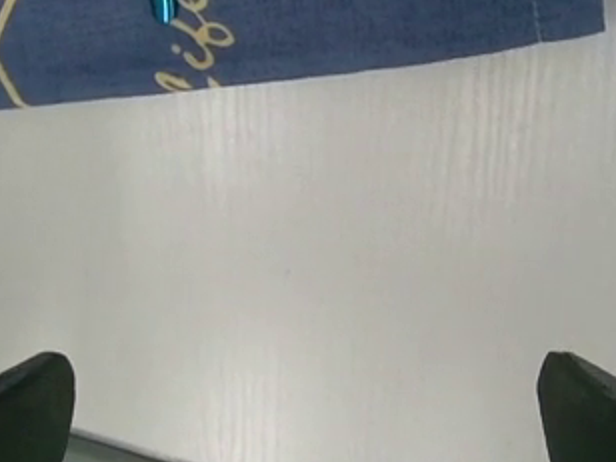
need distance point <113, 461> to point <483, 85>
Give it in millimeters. The distance is about 292 mm.
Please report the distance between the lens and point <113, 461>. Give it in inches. Approximately 16.9 in.
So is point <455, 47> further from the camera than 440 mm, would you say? No
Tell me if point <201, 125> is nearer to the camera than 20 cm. No
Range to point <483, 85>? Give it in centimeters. Close to 26.5 cm.
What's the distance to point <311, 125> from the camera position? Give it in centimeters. Estimated at 29.5 cm.
